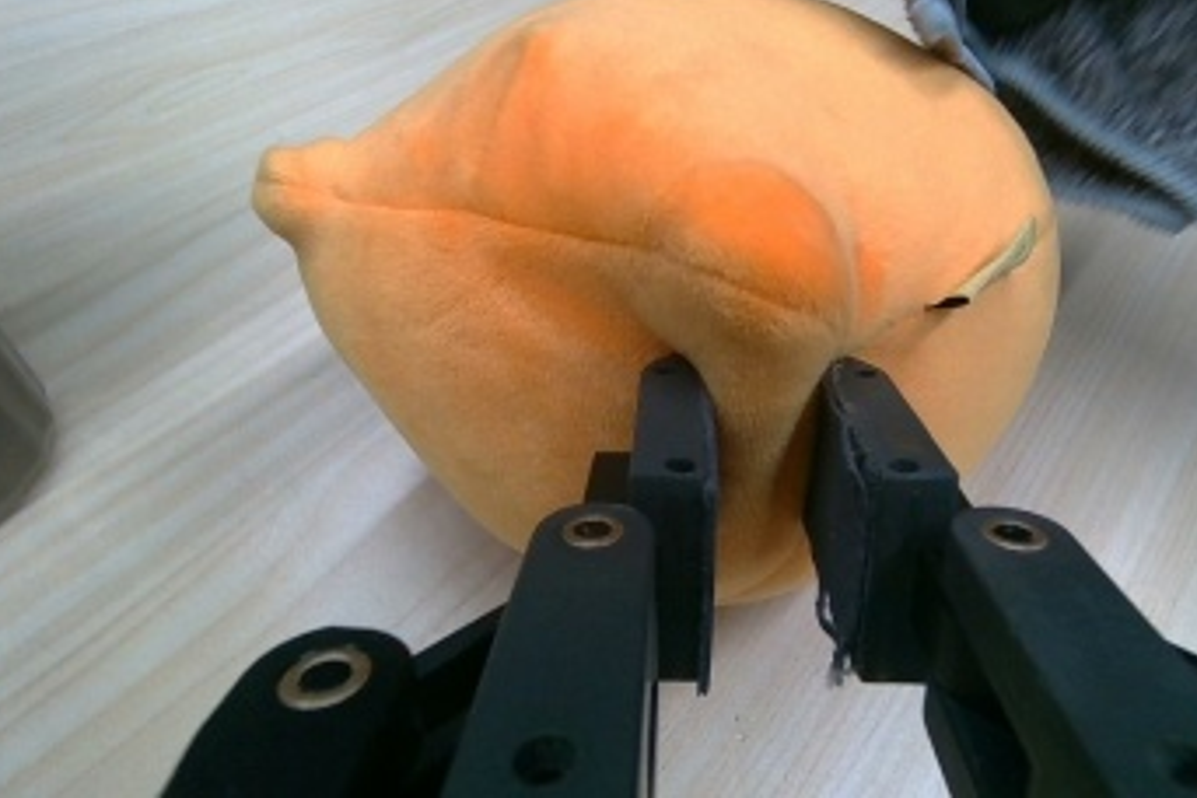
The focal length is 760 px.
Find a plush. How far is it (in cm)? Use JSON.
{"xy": [652, 236], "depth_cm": 9.5}
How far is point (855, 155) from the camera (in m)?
0.104
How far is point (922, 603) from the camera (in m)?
0.077
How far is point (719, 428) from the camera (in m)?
0.098
